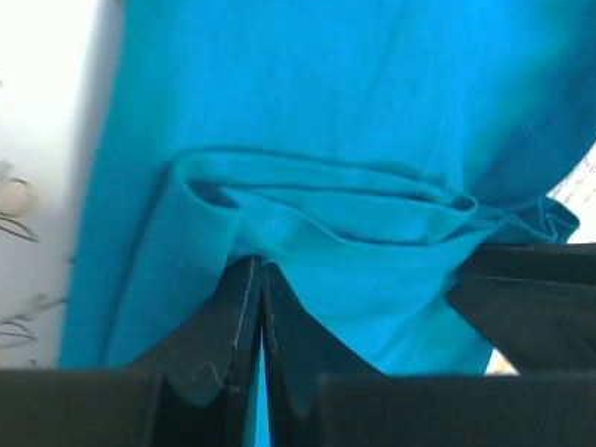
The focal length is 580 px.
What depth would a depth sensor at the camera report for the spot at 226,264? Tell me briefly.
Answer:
Roughly 13.6 centimeters from the viewpoint.
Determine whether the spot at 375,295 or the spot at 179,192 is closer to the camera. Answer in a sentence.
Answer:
I'd say the spot at 179,192.
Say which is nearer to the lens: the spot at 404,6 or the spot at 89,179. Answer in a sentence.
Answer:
The spot at 89,179 is in front.
